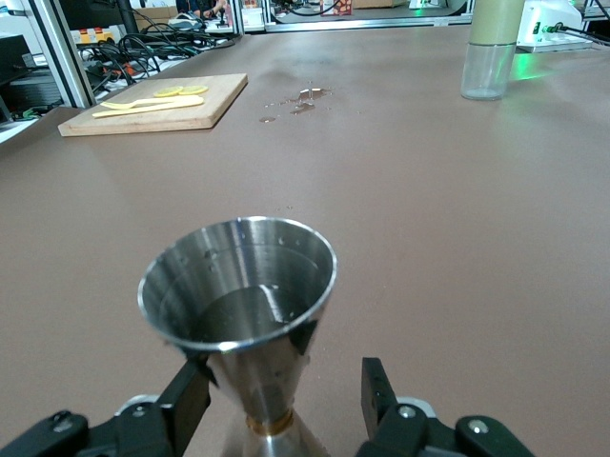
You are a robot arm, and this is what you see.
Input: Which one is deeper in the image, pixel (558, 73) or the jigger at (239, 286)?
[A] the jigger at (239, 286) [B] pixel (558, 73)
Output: B
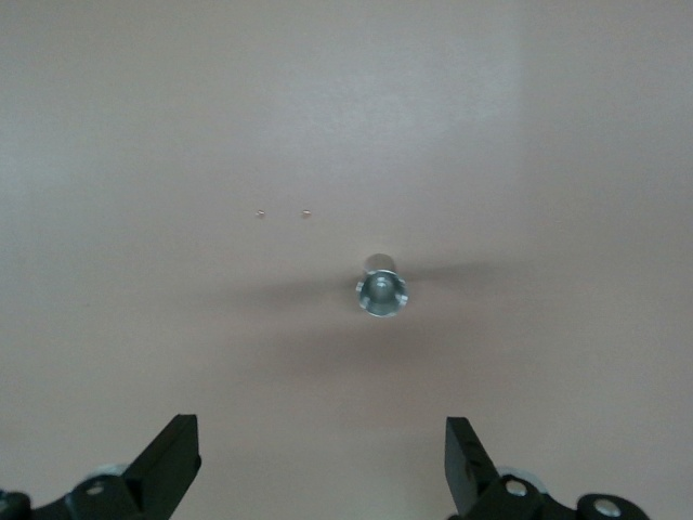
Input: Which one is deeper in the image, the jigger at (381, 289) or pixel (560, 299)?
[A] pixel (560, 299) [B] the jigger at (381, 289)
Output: A
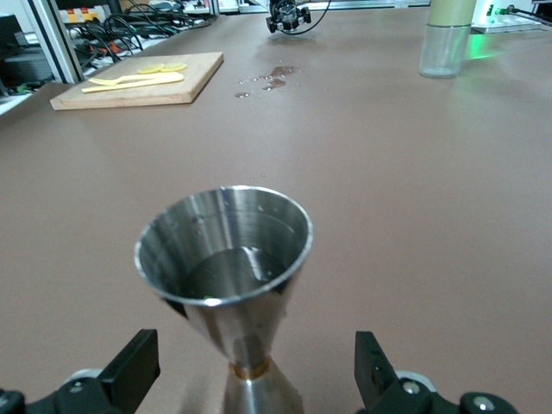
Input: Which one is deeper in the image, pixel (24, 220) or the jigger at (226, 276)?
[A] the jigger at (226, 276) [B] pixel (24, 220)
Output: B
